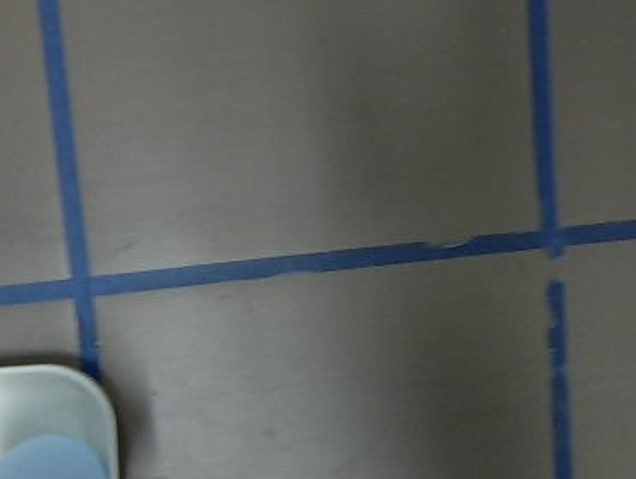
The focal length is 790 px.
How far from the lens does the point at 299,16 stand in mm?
406

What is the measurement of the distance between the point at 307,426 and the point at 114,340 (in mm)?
113

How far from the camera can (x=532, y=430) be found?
1.423 ft

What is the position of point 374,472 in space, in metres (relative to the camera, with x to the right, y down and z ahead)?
(0.031, 0.127, 0.436)

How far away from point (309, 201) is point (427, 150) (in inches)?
2.68

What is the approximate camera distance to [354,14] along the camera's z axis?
406 mm

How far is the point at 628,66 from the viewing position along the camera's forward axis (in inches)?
16.14

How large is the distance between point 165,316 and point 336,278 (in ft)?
0.30

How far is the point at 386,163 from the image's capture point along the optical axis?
1.364ft

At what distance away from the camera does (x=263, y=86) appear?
1.347 ft

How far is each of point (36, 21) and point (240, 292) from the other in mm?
174

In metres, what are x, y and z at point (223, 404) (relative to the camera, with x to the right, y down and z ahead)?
(-0.050, 0.088, 0.432)

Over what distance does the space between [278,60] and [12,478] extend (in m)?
0.24

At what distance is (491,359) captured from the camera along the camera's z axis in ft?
1.41

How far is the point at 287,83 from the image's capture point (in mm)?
410

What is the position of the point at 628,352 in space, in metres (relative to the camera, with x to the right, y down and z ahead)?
(0.169, 0.062, 0.429)

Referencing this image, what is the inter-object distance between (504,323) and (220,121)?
186mm

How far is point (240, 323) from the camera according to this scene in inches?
16.77
